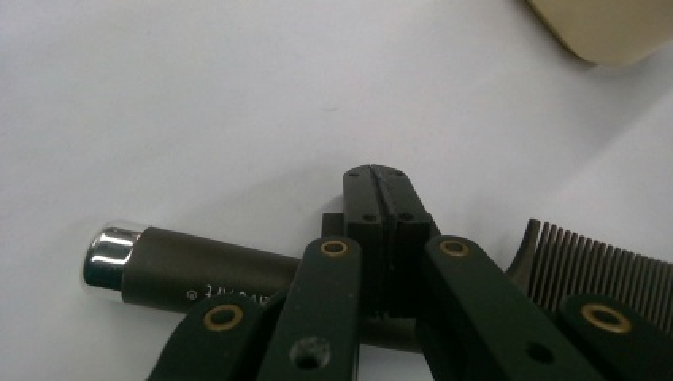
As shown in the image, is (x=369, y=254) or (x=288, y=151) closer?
(x=369, y=254)

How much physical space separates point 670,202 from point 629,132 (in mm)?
33

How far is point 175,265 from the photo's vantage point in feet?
0.272

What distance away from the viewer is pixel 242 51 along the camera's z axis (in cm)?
12.0

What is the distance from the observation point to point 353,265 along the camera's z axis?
0.068 m

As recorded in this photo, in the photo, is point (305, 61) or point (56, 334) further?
point (305, 61)

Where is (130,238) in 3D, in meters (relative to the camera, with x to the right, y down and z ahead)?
(-0.053, 0.012, 0.088)

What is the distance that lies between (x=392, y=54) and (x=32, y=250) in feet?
0.426

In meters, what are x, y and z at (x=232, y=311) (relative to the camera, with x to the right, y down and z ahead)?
(-0.018, 0.021, 0.060)

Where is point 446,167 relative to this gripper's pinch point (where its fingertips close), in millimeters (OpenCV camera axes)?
(30, -10, 13)

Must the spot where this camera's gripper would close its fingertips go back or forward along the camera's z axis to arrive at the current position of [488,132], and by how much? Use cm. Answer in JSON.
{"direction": "forward", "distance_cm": 2.2}

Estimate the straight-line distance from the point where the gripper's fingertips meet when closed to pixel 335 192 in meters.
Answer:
0.010

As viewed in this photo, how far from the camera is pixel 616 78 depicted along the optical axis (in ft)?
0.519

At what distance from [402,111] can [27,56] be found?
0.120 m

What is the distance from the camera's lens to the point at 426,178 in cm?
12.2

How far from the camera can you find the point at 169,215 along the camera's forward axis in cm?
9.9

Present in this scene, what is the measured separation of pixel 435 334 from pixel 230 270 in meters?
0.046

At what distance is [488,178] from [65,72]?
0.473 feet

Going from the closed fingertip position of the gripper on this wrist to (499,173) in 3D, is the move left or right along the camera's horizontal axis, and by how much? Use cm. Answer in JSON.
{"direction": "right", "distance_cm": 5.1}

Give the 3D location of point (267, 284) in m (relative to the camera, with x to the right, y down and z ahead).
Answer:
(-0.016, 0.021, 0.078)

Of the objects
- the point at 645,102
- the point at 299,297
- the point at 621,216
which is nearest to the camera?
the point at 299,297

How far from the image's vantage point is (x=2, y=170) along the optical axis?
9.3 centimetres

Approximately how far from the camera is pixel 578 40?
141mm

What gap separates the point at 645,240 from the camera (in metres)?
0.136

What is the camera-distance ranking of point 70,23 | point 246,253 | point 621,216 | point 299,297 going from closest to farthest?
point 299,297 → point 246,253 → point 70,23 → point 621,216

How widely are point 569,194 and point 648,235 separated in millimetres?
38

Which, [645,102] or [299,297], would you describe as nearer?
[299,297]
